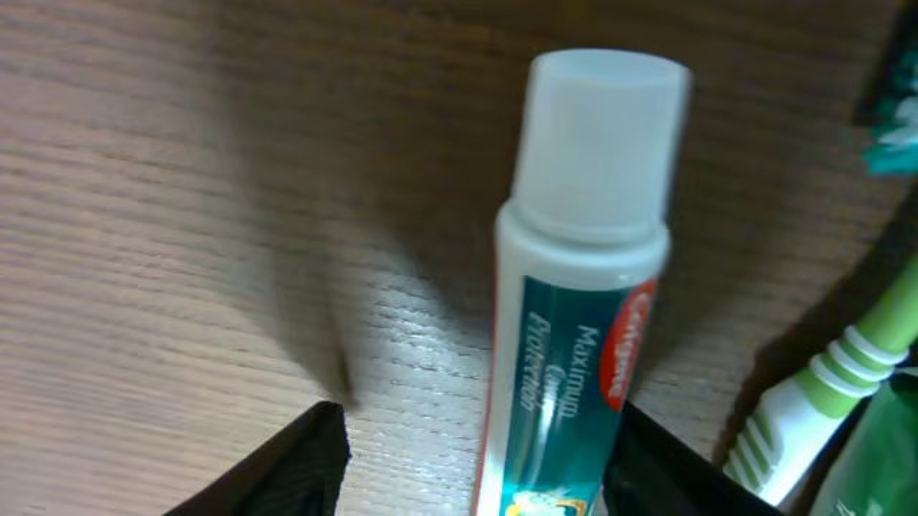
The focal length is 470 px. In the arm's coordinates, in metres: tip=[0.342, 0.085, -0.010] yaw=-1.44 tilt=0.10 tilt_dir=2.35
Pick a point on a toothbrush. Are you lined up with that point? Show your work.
Toothbrush: pixel (805, 407)
Where the gripper would land: (458, 412)
Gap right in the picture ≈ 0.058 m
Gap up in the picture ≈ 0.019 m
Picture right, in the arm's axes = (cos(yaw), sin(yaw)) = (cos(-1.44), sin(-1.44)) = (0.130, -0.991)
Picture up, in the arm's axes = (-sin(yaw), cos(yaw)) = (0.991, 0.130)
Move = gap right × picture right + gap up × picture up = 0.058 × (0.130, -0.991) + 0.019 × (0.991, 0.130) = (0.026, -0.055) m
Target = tip + move = (0.342, 0.085) + (0.026, -0.055) = (0.368, 0.030) m
Length of the move = √(0.026² + (-0.055)²) = 0.061 m
Lined up (within 0.02 m)? 0.061 ≥ 0.02, so no
